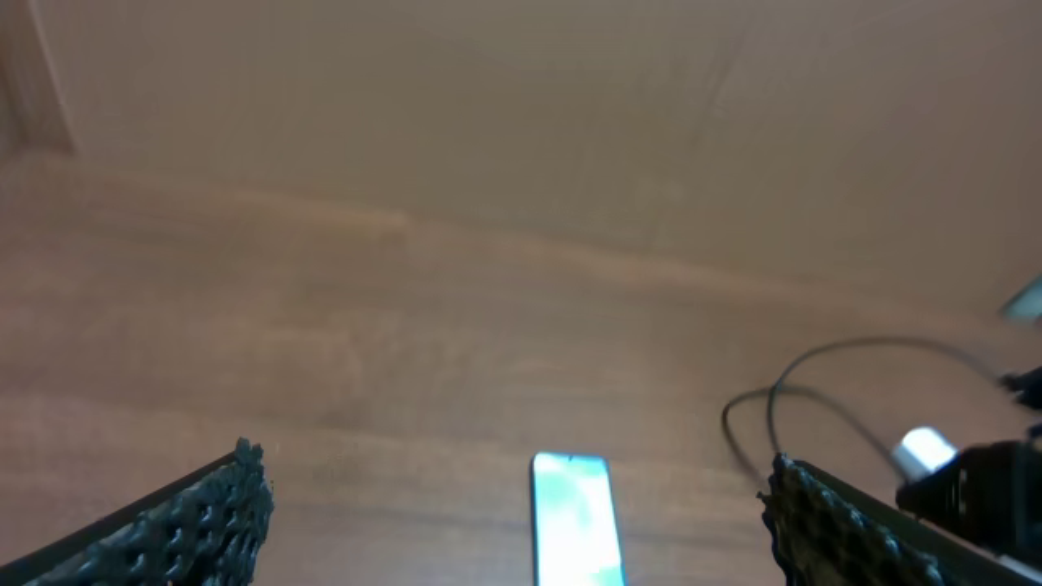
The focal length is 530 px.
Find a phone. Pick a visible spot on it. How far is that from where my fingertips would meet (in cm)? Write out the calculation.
Where the fingertips would meet: at (517, 481), depth ≈ 9.5 cm
Phone: at (573, 511), depth ≈ 47.1 cm
Ahead = object depth − fingertip depth = 47.1 − 9.5 = 37.6 cm
Right of the fingertips ≈ 4.7 cm
Down from the fingertips ≈ 16.1 cm
Distance = √(ahead² + right² + down²) = √(37.6² + 4.7² + 16.1²) = 41.2 cm
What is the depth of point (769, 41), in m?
0.637
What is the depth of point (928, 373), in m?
0.760
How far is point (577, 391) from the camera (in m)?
0.588
